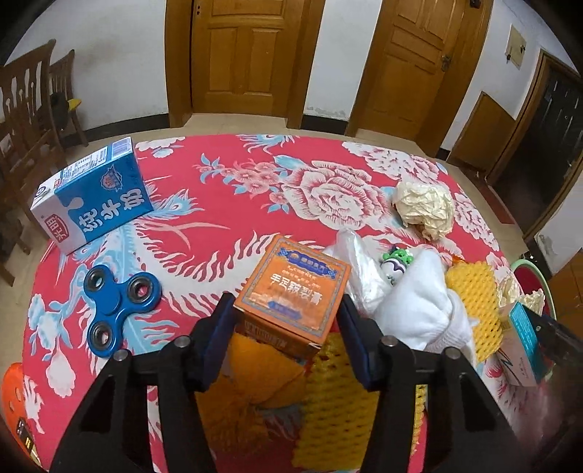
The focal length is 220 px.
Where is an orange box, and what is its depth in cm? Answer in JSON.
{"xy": [291, 290], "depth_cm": 10.2}
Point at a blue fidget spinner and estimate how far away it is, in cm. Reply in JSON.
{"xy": [118, 309], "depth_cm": 11.2}
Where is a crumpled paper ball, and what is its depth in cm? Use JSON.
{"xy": [425, 209], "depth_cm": 17.9}
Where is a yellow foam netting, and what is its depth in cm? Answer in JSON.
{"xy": [339, 400], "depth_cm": 9.3}
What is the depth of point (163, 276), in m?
0.14
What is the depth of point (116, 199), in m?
0.14
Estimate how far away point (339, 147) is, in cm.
28.5
